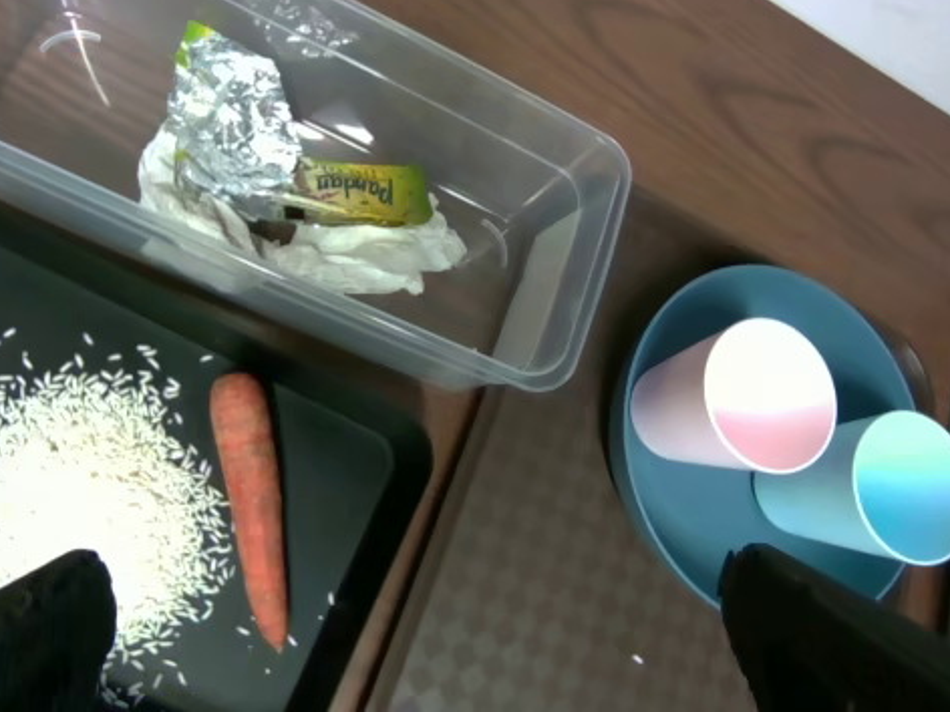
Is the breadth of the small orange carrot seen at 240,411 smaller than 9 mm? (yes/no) No.
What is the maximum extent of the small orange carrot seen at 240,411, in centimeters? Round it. I'd put the small orange carrot seen at 240,411 at 13 cm.
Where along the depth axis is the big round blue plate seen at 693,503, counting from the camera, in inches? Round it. Estimated at 15 in.
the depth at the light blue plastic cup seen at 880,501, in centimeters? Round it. Close to 36 cm.
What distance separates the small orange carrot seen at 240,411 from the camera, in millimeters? Roughly 309 mm.
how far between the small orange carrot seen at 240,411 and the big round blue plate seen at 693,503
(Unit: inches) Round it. I'd say 11 in.
